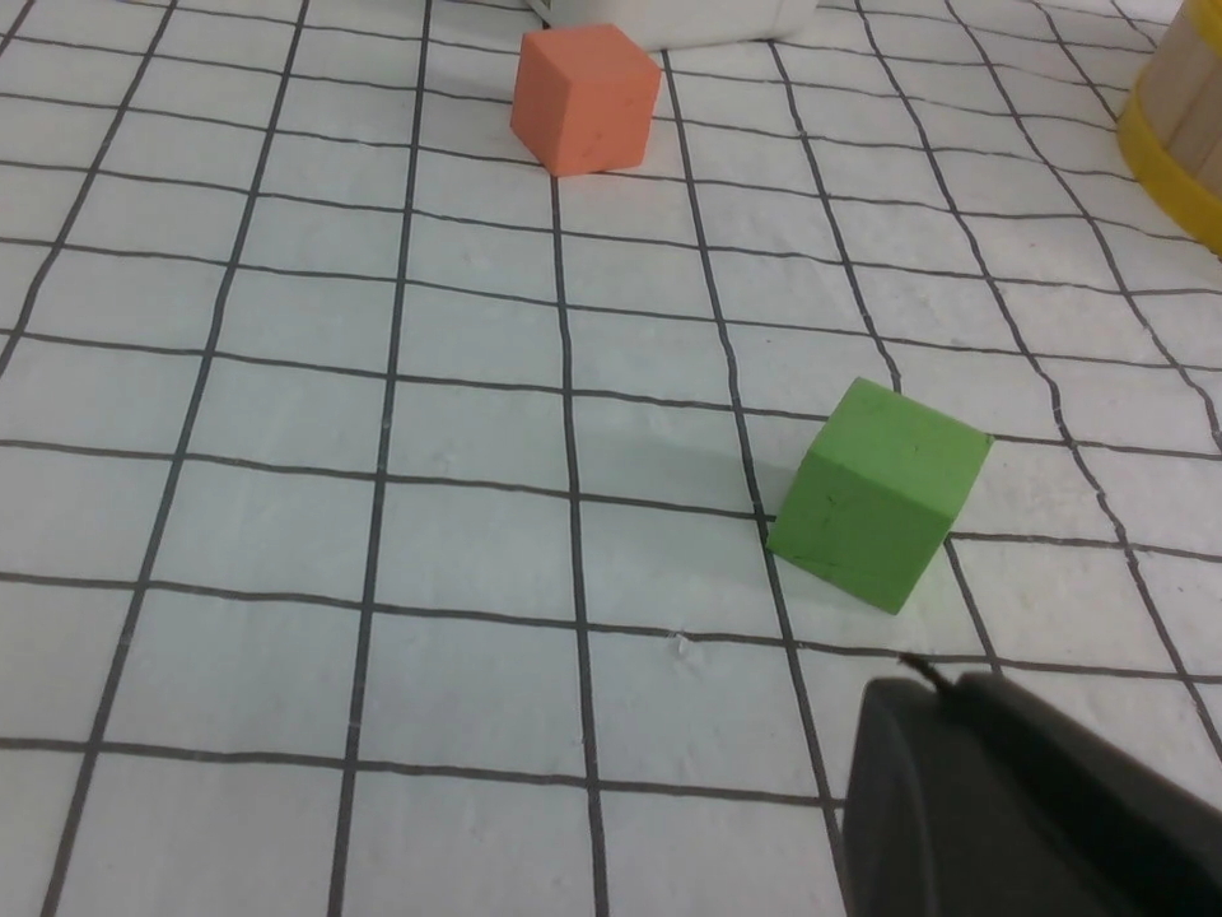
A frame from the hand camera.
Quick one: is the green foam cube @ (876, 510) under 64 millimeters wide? Yes.
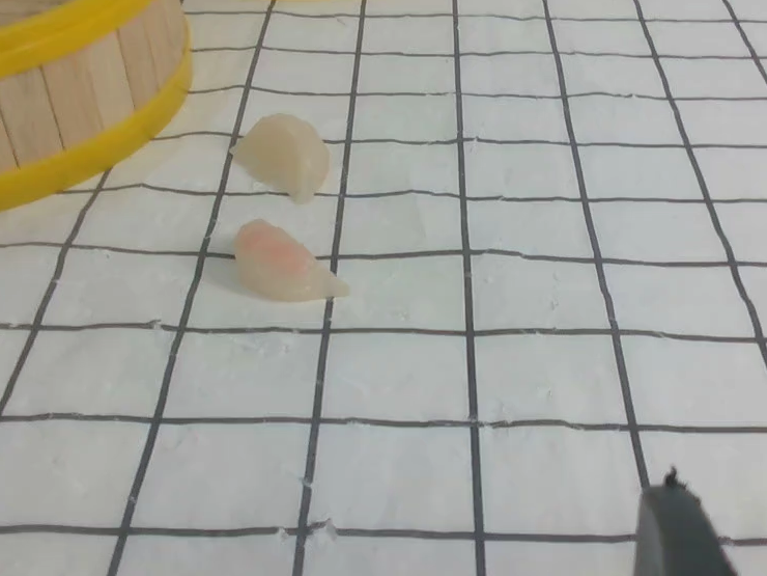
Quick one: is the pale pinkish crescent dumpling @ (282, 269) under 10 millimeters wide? No.
